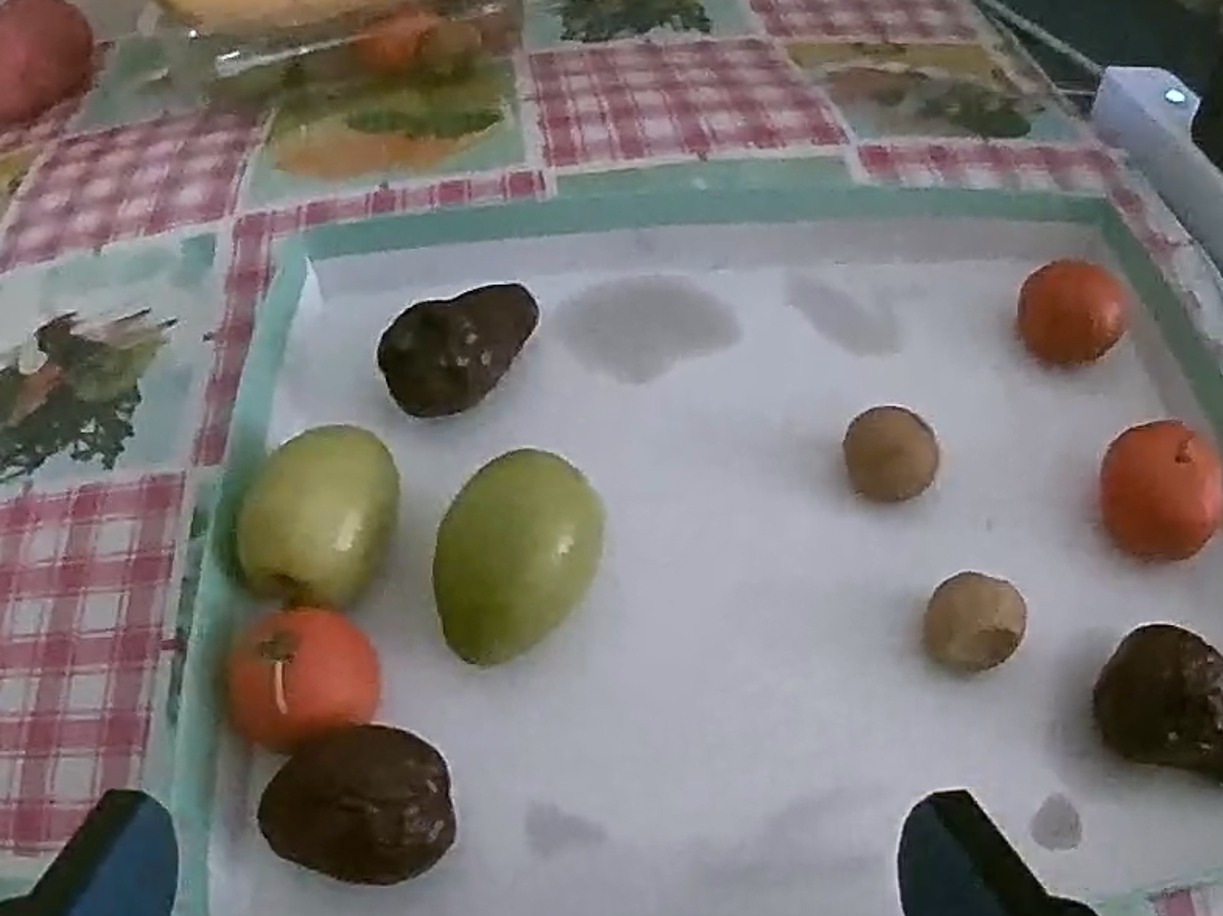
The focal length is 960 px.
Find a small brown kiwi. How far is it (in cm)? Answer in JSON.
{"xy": [893, 456], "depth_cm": 24.3}
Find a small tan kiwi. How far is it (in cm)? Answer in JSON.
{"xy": [971, 618], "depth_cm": 21.3}
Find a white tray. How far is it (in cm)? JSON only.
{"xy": [694, 778], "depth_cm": 21.8}
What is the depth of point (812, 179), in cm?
33.6
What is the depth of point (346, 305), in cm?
32.2
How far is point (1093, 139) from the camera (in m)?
0.35
